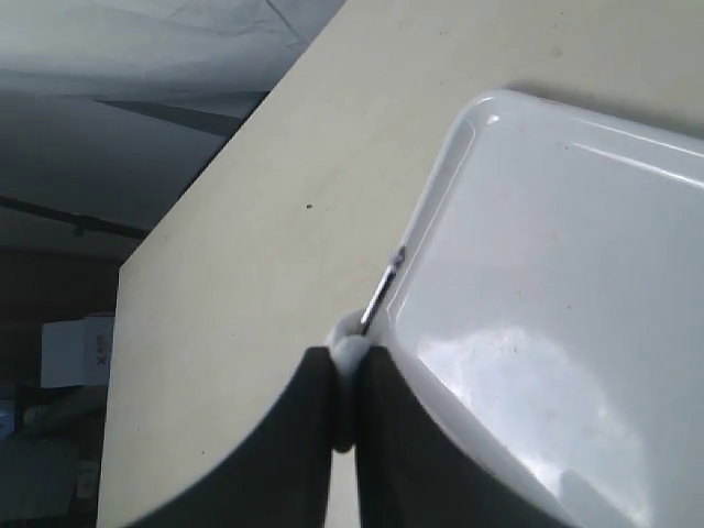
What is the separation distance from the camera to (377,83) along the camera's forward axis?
459 mm

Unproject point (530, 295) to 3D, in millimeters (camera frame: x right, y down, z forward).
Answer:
(99, 30, 297)

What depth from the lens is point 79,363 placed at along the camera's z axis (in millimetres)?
1571

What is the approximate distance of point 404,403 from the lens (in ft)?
0.299

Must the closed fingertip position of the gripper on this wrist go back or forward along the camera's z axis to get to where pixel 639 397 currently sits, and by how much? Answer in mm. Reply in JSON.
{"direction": "forward", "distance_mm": 123}

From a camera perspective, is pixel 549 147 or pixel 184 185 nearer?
pixel 549 147

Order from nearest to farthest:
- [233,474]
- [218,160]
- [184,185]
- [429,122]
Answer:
[233,474], [429,122], [218,160], [184,185]

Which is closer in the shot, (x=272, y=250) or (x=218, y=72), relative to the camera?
(x=272, y=250)

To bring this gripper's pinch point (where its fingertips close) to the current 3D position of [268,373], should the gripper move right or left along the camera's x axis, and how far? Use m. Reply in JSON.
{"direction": "left", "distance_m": 0.077}

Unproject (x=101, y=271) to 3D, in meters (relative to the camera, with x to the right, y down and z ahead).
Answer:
(-0.872, 0.106, 1.917)

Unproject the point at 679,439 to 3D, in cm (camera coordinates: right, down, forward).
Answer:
(13.7, 8.3, 22.8)

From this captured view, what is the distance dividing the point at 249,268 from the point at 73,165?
0.939 metres

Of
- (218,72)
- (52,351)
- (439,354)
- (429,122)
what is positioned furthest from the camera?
(52,351)

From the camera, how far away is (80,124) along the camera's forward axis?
3.840ft

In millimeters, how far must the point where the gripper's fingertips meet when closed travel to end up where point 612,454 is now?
187

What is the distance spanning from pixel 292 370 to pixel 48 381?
4.322ft

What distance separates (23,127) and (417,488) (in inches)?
52.28

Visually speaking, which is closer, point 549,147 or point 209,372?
point 549,147

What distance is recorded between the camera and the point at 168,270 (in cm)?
81.5

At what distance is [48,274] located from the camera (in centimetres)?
182.6

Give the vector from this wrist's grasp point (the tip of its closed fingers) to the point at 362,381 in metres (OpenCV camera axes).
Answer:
(0.003, -0.006, -0.020)

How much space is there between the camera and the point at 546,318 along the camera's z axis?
28.7cm

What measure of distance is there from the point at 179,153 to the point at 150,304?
1.821ft

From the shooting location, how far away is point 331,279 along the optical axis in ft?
1.510

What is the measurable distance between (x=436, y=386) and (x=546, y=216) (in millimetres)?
125

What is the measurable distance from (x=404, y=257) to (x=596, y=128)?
0.498 ft

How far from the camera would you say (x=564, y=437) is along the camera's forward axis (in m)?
0.269
